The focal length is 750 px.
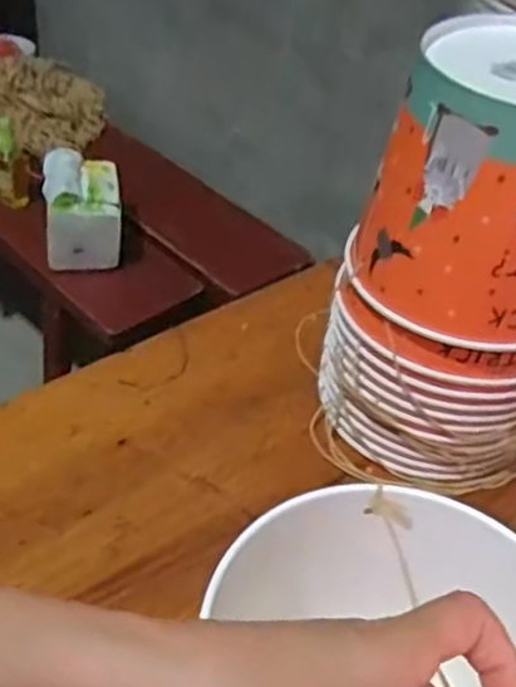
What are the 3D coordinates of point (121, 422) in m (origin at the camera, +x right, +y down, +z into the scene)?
(-0.100, 0.058, 0.541)

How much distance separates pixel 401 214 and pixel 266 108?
2.938 feet

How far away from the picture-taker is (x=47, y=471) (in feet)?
1.626

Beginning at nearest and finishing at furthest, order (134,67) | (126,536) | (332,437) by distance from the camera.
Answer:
(126,536)
(332,437)
(134,67)

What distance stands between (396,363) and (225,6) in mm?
989

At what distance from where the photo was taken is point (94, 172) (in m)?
1.000

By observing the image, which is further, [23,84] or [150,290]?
[23,84]

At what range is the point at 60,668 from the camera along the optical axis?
0.217m

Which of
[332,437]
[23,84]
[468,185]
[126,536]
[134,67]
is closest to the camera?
[468,185]

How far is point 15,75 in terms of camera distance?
121.7 cm

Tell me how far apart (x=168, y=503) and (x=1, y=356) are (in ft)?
4.028

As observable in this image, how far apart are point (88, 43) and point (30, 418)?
4.052 feet

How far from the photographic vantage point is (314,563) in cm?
34.3

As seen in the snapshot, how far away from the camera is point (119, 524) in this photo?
471mm

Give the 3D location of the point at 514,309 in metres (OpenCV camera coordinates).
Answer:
(0.147, -0.018, 0.448)

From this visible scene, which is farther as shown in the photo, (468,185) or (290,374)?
(290,374)

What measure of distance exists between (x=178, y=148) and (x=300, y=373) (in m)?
0.993

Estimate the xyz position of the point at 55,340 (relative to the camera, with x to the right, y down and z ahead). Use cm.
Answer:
(-28.3, -0.2, 104.5)

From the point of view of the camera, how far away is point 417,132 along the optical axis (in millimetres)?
434

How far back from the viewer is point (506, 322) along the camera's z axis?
0.453 meters

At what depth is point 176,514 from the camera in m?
0.480

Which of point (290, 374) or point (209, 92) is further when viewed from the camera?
point (209, 92)

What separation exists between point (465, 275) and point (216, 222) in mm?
741
